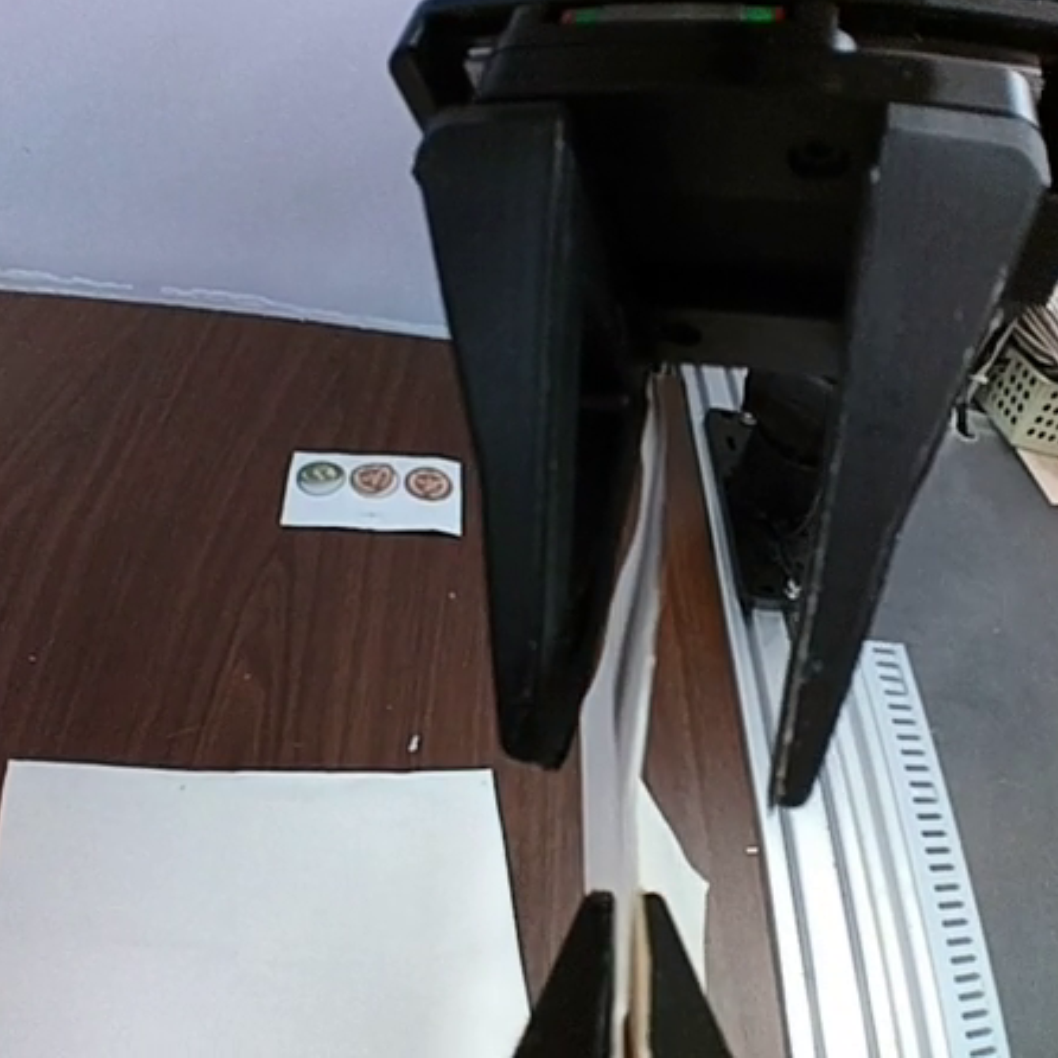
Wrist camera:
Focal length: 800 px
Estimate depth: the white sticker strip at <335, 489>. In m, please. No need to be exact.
Somewhere near 0.49 m.
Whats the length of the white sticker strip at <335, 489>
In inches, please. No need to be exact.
around 5 in
